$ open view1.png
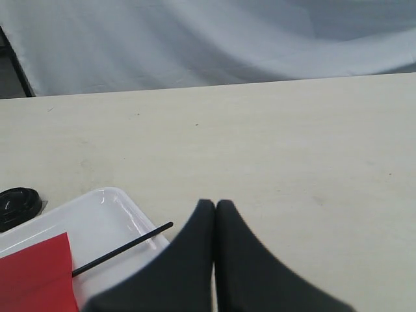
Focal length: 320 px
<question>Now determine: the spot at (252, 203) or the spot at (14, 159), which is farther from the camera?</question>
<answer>the spot at (14, 159)</answer>
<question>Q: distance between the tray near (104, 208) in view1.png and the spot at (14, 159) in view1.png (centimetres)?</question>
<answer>22.0 centimeters</answer>
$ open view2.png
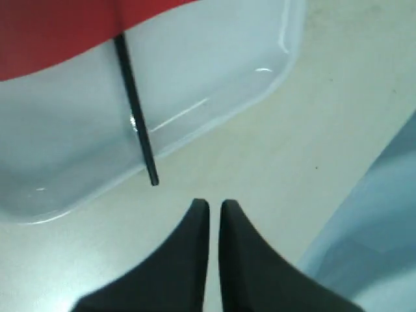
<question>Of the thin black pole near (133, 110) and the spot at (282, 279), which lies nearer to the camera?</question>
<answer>the spot at (282, 279)</answer>
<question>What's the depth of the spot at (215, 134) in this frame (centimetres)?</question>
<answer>26.6 centimeters</answer>
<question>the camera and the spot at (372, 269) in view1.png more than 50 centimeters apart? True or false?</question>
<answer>false</answer>
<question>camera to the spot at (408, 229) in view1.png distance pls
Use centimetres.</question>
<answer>33.9 centimeters</answer>
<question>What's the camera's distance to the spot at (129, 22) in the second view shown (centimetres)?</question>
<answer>15.9 centimeters</answer>
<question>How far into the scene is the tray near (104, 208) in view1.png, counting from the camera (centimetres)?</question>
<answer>39.9 centimeters</answer>
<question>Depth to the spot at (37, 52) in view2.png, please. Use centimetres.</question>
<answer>14.3 centimeters</answer>
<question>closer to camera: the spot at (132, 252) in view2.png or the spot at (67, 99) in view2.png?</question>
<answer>the spot at (67, 99) in view2.png</answer>
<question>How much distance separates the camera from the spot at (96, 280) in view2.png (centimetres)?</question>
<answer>28.8 centimeters</answer>
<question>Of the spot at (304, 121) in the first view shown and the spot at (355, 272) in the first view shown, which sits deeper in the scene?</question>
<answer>the spot at (304, 121) in the first view shown</answer>
